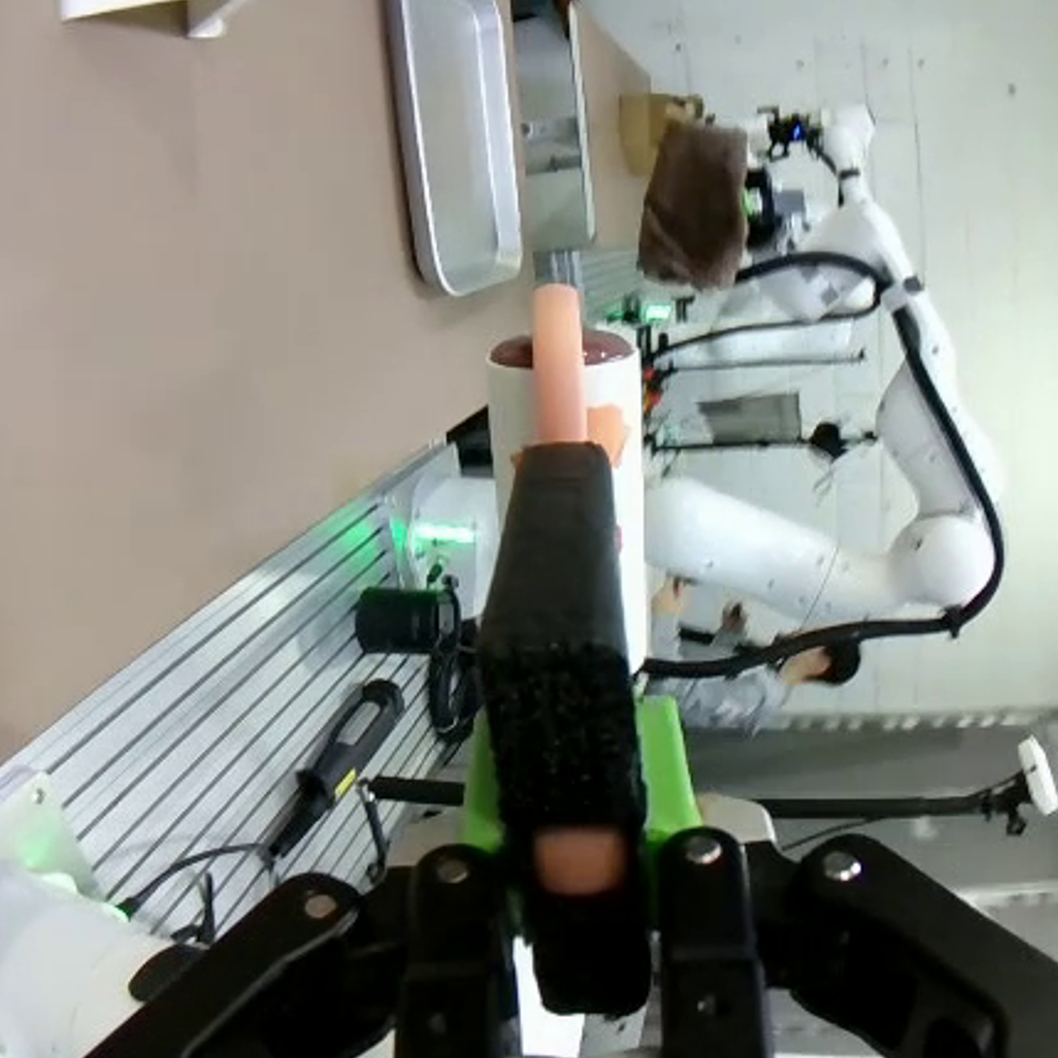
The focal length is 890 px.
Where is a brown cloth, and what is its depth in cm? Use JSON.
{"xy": [694, 210], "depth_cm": 79.2}
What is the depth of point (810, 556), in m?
1.047
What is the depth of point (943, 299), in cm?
356.0
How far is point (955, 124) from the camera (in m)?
3.250
